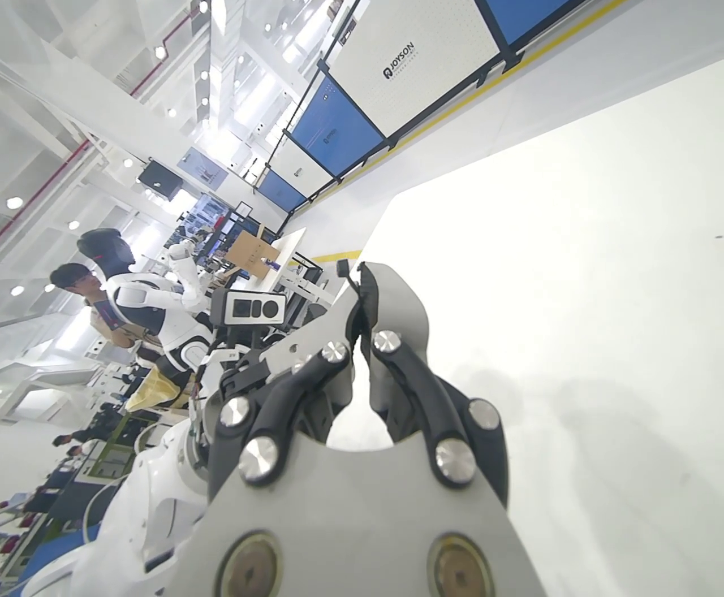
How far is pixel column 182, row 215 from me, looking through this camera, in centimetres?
431.3 cm
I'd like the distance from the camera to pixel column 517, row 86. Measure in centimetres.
193.4 cm
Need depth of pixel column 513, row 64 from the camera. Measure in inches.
85.9 in
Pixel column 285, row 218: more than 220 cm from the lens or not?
yep
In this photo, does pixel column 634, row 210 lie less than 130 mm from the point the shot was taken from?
nope
